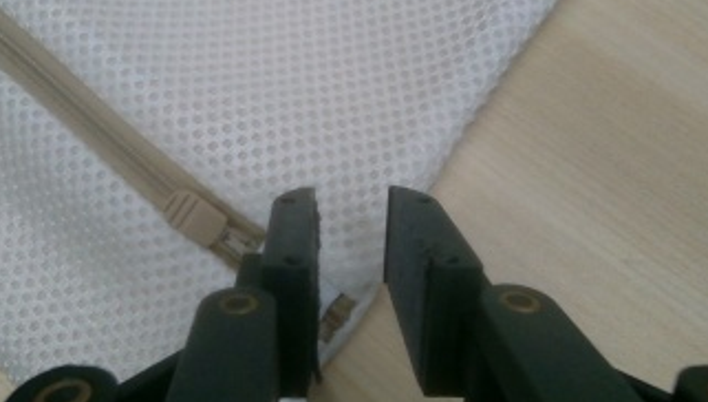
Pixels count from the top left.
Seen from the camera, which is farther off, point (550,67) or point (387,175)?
Point (550,67).

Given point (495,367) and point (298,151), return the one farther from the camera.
Point (298,151).

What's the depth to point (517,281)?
Approximately 132 mm.

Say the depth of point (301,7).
Approximately 144 mm.

